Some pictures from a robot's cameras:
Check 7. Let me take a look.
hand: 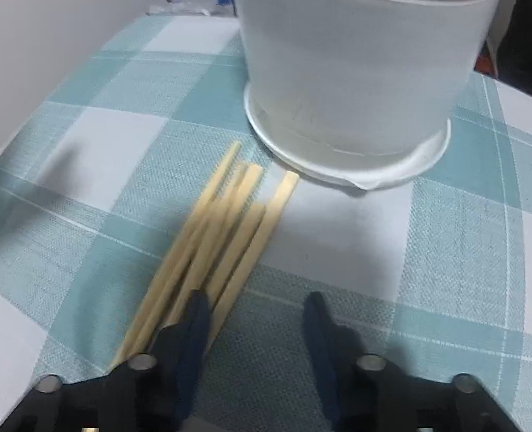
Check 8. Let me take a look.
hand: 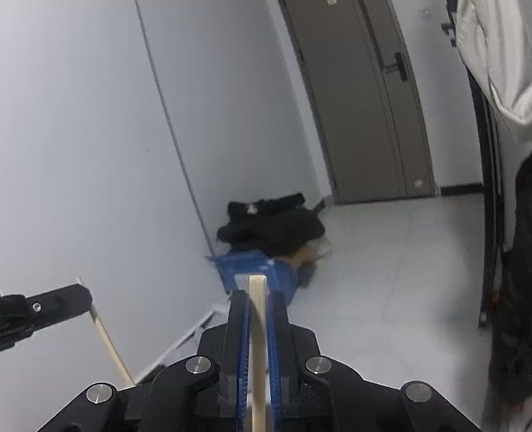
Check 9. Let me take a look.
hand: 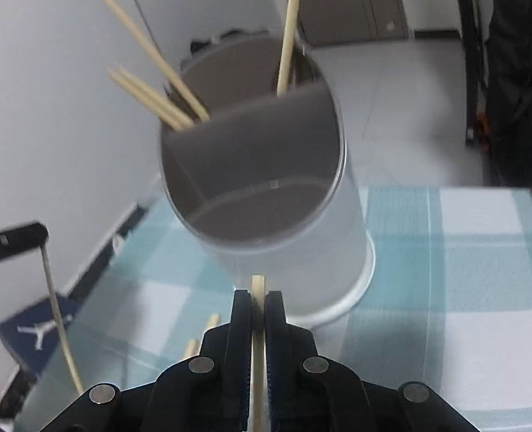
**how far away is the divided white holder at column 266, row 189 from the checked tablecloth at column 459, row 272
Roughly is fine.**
6 inches

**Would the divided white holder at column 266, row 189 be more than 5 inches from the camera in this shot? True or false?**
True

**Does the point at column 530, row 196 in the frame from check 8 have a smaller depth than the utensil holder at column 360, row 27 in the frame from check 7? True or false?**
False

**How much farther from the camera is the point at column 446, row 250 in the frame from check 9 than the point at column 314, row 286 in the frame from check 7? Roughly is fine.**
4 inches

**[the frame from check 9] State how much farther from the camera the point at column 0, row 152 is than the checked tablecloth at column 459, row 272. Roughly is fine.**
18 inches

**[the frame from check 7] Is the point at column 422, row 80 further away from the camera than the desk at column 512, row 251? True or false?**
False

